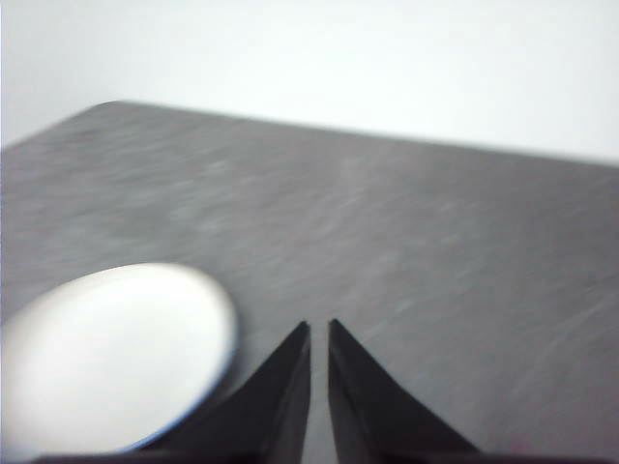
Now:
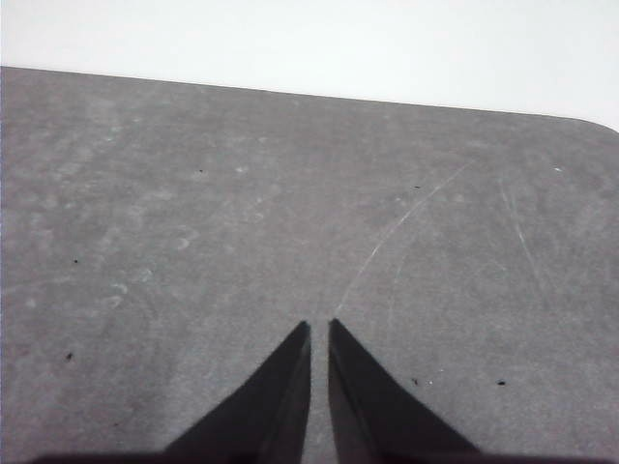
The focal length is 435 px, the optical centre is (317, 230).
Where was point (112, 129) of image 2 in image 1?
[358, 187]
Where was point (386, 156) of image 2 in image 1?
[593, 233]
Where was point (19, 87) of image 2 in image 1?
[294, 143]
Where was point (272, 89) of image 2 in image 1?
[488, 144]
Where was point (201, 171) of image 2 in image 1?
[420, 236]
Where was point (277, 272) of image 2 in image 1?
[473, 343]
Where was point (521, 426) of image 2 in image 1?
out of view
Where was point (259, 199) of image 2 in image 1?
[465, 271]
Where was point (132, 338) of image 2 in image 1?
hidden
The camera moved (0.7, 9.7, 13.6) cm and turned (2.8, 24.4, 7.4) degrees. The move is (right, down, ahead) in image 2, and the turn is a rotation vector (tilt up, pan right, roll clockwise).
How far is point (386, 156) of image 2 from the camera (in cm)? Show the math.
Match in image 1: (593, 233)
Lens distortion: small
Without the rotation = (593, 233) rotated by (-2.8, -24.4, -7.4) degrees = (378, 233)
Disparity in y = 233 - 156 = 77 px
Pixels from centre = 233 - 230 = 3 px
Depth = (focal length * move down - pixels from centre * move ahead) / disparity = (435 * 9.7 - 3 * 13.6) / 77 = (4219.5 - 40.8) / 77 = 4178.7 / 77 = 54.3 cm
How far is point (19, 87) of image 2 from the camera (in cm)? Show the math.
Match in image 1: (294, 143)
Lens distortion: small
Without the rotation = (294, 143) rotated by (-2.8, -24.4, -7.4) degrees = (81, 173)
Disparity in y = 173 - 87 = 86 px
Pixels from centre = 173 - 230 = -57 px
Depth = (focal length * move down - pixels from centre * move ahead) / disparity = (435 * 9.7 - (-57) * 13.6) / 86 = (4219.5 - (-775.2)) / 86 = 4994.7 / 86 = 58.1 cm
